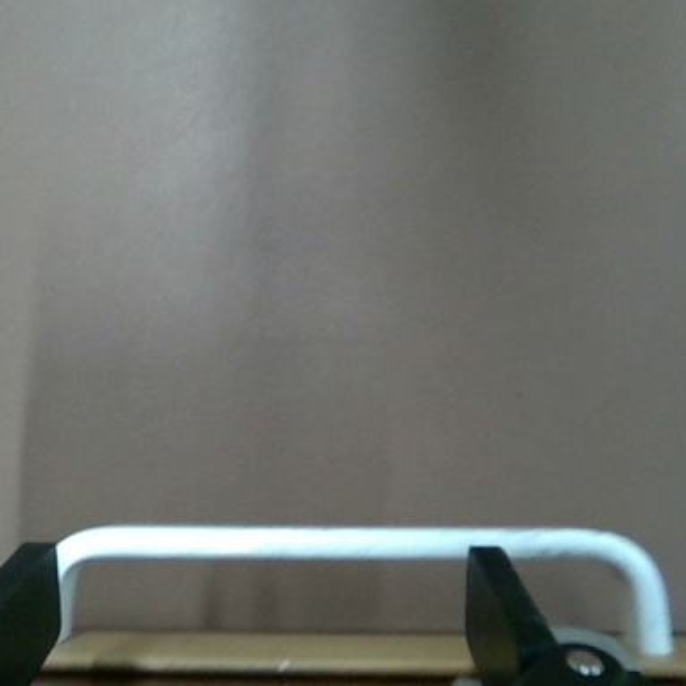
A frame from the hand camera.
Tell me which way, left or right, the TCP should go for the white handle. Use a full sentence.
Answer: Compared with the jaws, the white handle is off to the left.
How deep is the white handle relative to the fingertips, in the gripper's pointing direction? Round it. Use a full sentence.
Answer: The forward offset of the white handle from the gripper's fingertips along the gripper's axis is 0.07 m.
